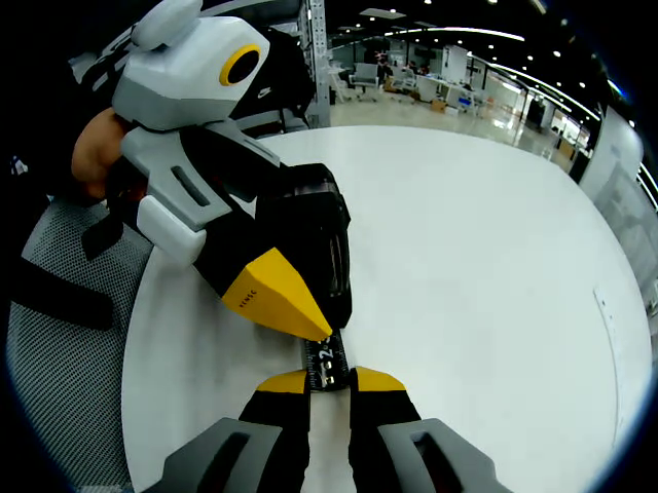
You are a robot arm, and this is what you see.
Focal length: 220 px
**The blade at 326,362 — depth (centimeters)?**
Close to 10.8 centimeters.

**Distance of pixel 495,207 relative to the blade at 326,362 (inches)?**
approx 10.8 inches

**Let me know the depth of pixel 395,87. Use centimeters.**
The camera is 322.3 centimeters from pixel 395,87.

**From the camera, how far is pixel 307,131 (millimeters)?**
Roughly 387 millimeters.

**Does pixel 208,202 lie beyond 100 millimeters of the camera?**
No.

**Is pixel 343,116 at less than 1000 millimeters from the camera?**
No.

